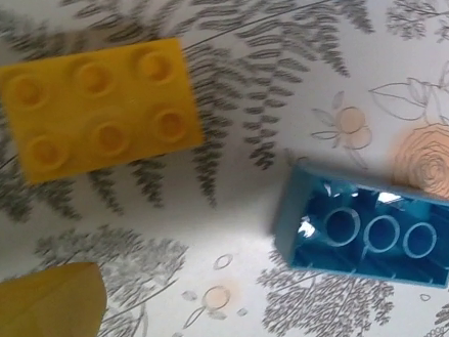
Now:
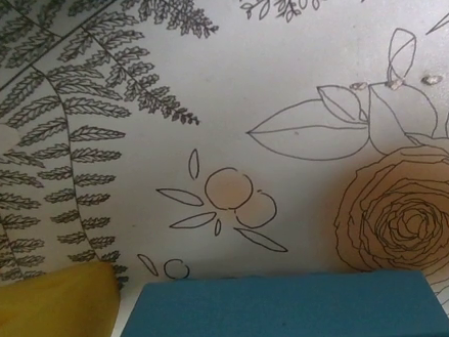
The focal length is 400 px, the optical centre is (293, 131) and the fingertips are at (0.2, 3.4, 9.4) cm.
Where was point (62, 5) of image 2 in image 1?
out of view
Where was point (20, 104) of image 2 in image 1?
[260, 34]
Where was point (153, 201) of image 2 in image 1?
[308, 115]
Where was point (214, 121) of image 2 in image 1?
[356, 78]
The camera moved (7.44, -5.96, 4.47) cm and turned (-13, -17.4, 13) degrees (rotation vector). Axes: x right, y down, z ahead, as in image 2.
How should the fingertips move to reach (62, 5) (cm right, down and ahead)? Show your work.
Same point in image 1: out of view, so can't triangulate
Depth by eye: about 7.7 cm
Right of the camera = (x - centre x) * depth / focal length = (62 - 293) * 7.7 / 400 = -4.4 cm
Down from the camera = (y - centre y) * depth / focal length = (5 - 131) * 7.7 / 400 = -2.4 cm
Offset = (right, down, depth) - fingertips = (-4.4, -2.4, 7.7) - (0.2, 3.4, 9.4) = (-4.6, -5.8, -1.7) cm
If I closed now, would that point be between the fingertips? no
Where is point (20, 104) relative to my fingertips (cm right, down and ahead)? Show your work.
Same point in image 1: (260, 34)
Lens distortion: small
Without the rotation = (260, 34) rotated by (13, 17.4, -13) degrees = (350, -75)
Disparity in x = 350 - 20 = 330 px
Pixels from centre = 350 - 293 = 57 px
Depth = (focal length * move right - pixels from centre * move ahead) / disparity = (400 * 7.44 - 57 * 4.47) / 330 = (2976 - 254.79) / 330 = 2721.21 / 330 = 8.2 cm
Right of the camera = (x - centre x) * depth / focal length = (20 - 293) * 8.2 / 400 = -5.6 cm
Down from the camera = (y - centre y) * depth / focal length = (104 - 131) * 8.2 / 400 = -0.6 cm
Offset = (right, down, depth) - fingertips = (-5.6, -0.6, 8.2) - (0.2, 3.4, 9.4) = (-5.8, -4.0, -1.2) cm
If I closed now, would that point be between the fingertips? no
